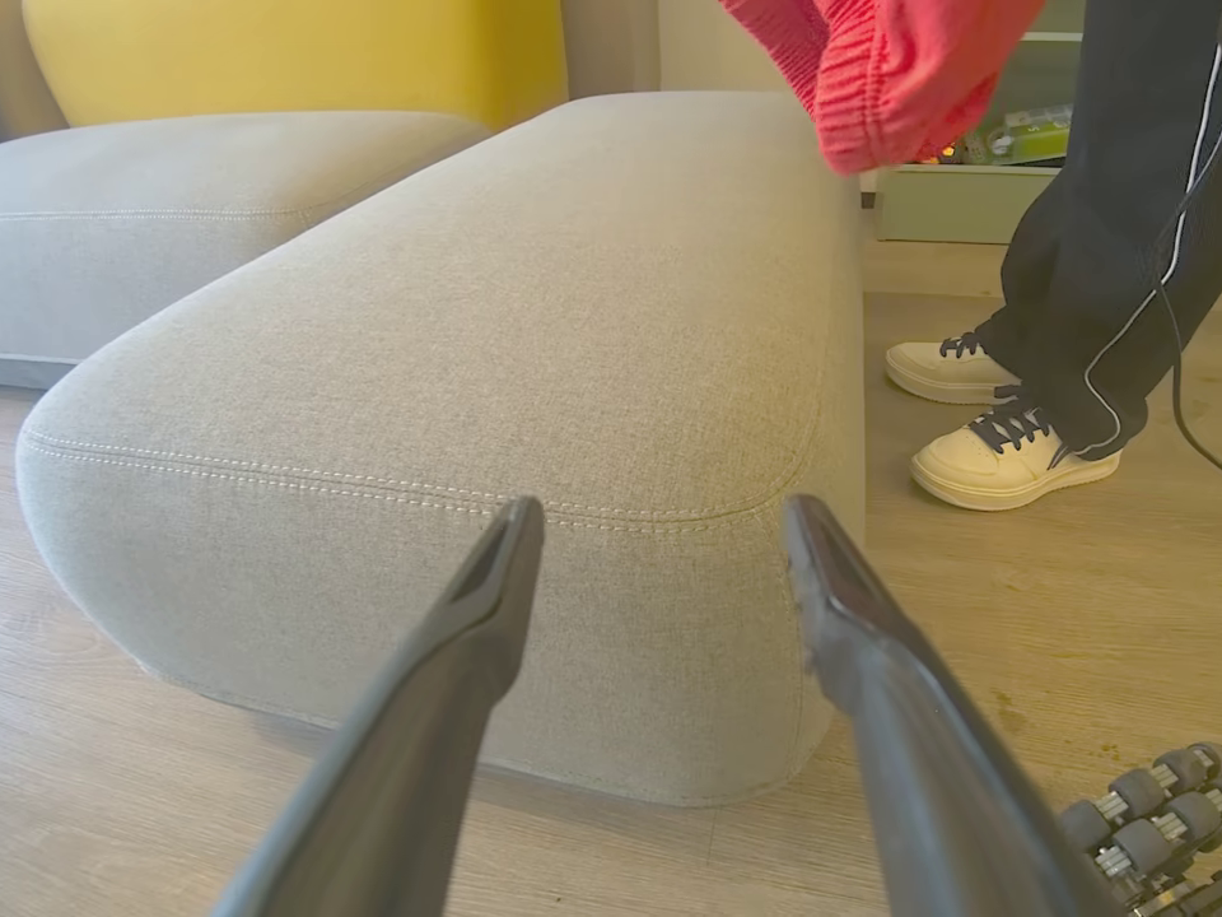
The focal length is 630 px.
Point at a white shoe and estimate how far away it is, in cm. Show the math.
Position in the image: (948, 373)
Edges: (952, 339), (952, 403)
Apparent size = 403 - 339 = 64 px
Real size ≈ 10.5 cm
Distance = focal length * real size / apparent size = 630 * 10.5 / 64 = 103.4 cm
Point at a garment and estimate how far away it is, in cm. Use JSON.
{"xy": [886, 61], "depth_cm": 15.3}
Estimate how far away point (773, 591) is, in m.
0.310
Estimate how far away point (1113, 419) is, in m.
0.699
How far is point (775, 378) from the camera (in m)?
0.363
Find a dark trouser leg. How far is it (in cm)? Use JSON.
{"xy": [1090, 358], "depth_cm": 66.5}
